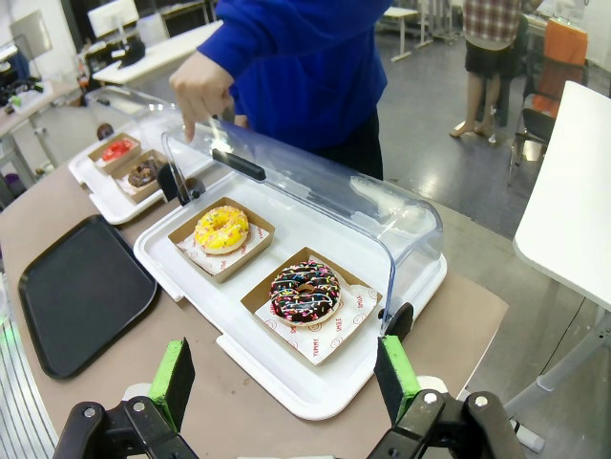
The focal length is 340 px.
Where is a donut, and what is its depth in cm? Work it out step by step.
Location: (304, 294)
Edge pixels: (270, 293), (339, 293)
Apparent size = 339 - 270 = 69 px
True size ≈ 9.0 cm
Depth = focal length * true size / apparent size = 340 * 9.0 / 69 = 44.3 cm
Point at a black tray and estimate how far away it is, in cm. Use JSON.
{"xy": [86, 289], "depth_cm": 53.5}
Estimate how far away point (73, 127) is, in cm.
314.2
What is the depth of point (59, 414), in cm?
37.0
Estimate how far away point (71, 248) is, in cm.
61.8
